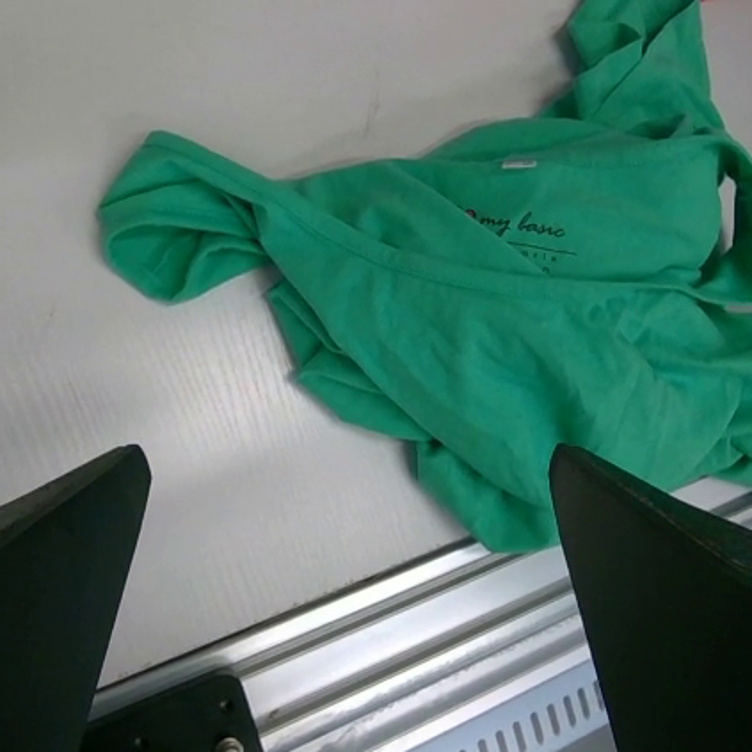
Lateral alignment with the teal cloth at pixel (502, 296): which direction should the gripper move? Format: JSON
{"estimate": "right"}
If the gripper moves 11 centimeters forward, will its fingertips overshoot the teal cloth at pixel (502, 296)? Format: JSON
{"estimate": false}
